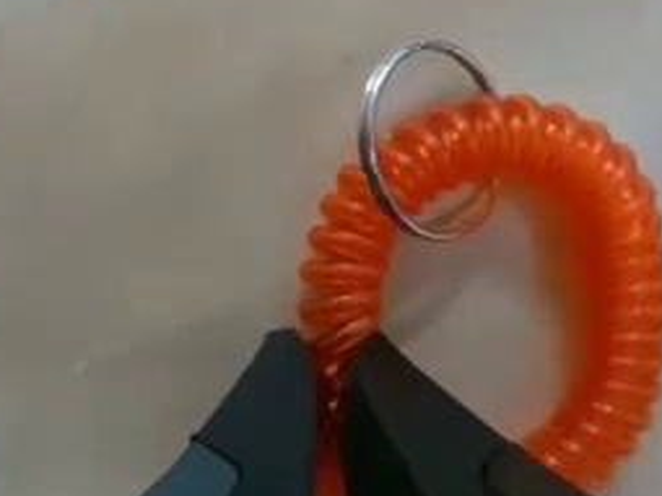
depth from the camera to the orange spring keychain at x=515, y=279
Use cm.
Approximately 11.0 cm.
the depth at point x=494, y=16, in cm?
Estimated at 10.4 cm.
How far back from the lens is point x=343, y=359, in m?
I'd estimate 0.100 m.
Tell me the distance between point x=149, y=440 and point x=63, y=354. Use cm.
It comes to 1.6 cm.
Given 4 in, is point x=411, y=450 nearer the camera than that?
yes
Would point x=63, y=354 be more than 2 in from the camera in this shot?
yes
